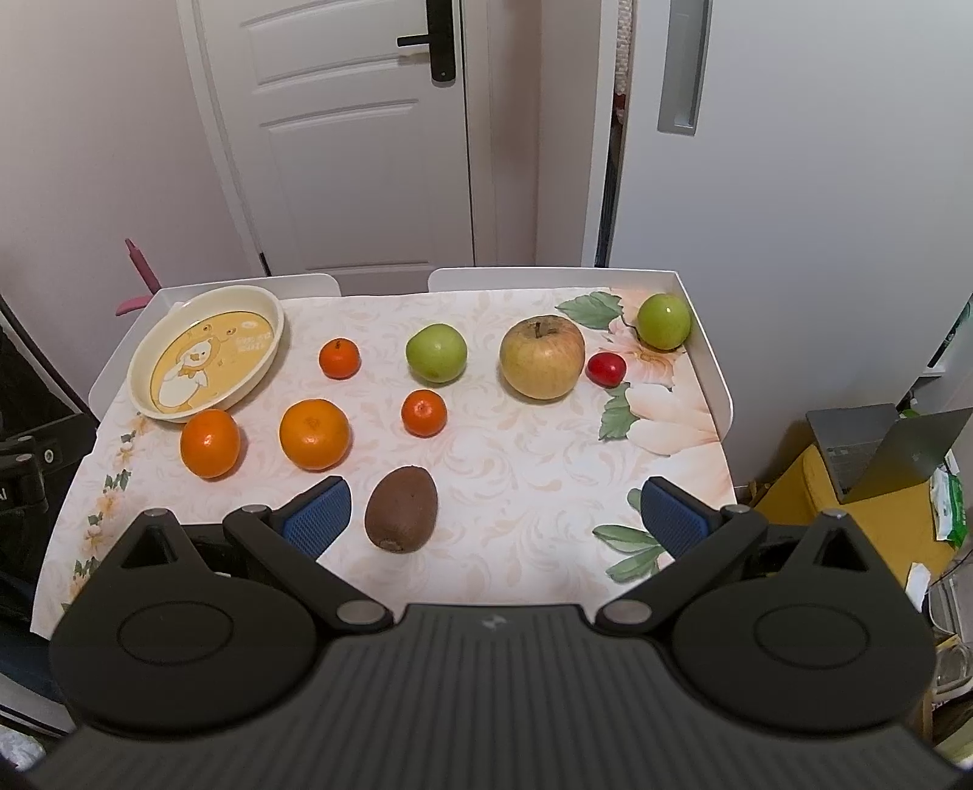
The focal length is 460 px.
Out of the red cherry tomato at pixel x=605, y=368 and the brown kiwi at pixel x=402, y=508, closest to the camera is the brown kiwi.
Measured point to point, the brown kiwi at pixel x=402, y=508 and the laptop at pixel x=876, y=462 are 718 mm apart.
For the green apple at pixel x=436, y=353, the width is 54 mm.
A grasp on the yellow apple at pixel x=542, y=356 requires a jaw opening of about 70 mm.
Out of the yellow apple at pixel x=542, y=356 and the laptop at pixel x=876, y=462, the one further from the camera is the laptop.
